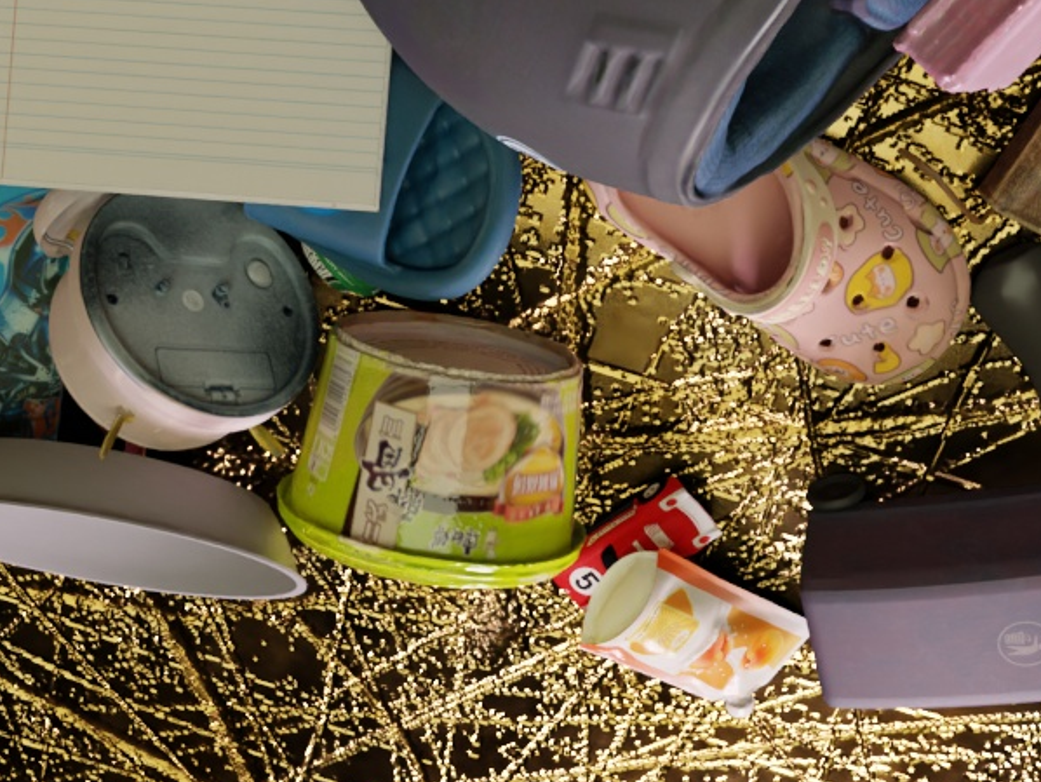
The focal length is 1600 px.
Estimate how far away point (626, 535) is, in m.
0.80
